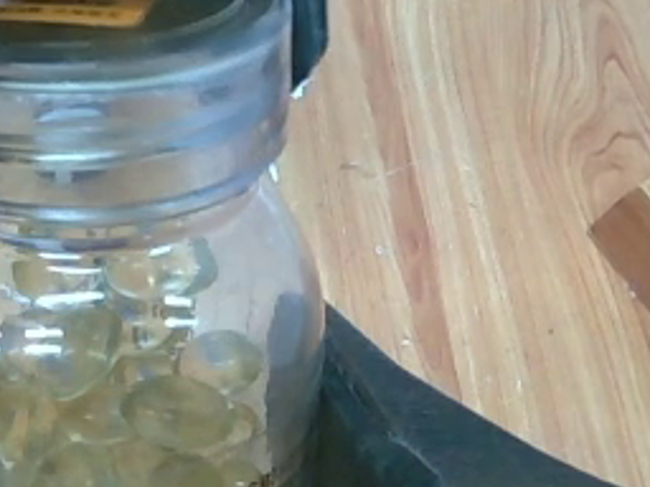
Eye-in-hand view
Quick sanity check: the spot at pixel (648,209) more than 0.78 meters out from the camera? Return a boolean.
Answer:
false
I want to know how far the spot at pixel (260,404) is from the camera.
Answer:
0.100 meters
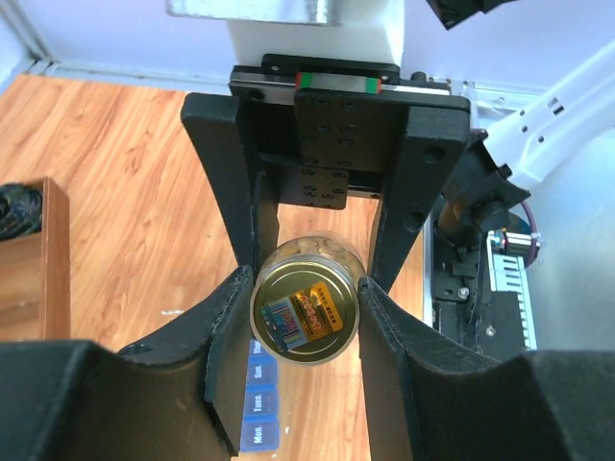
Quick sanity check: the spot at pixel (82,144) more than 1 meter out from the camera? Return a boolean.
Answer:
false
I want to know how far the spot at pixel (490,266) is from the camera.
Answer:
0.472 meters
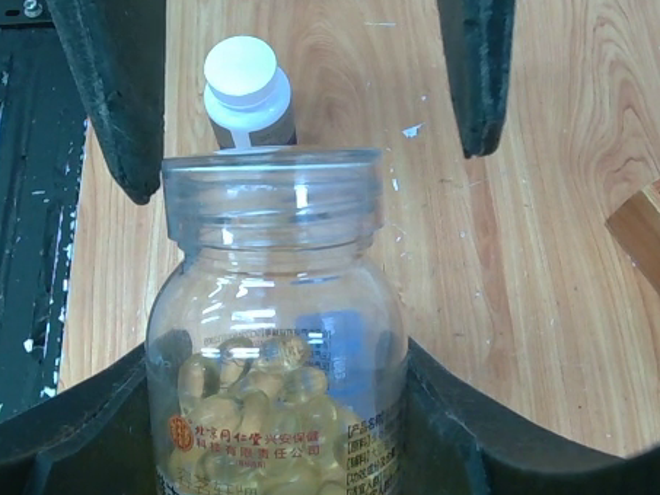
Quick sanity check: the spot at pixel (108,401) more than 0.2 meters out from the camera? Return a boolean.
Answer:
false
I want to know how far the spot at pixel (439,386) is from the camera.
Answer:
0.101 meters
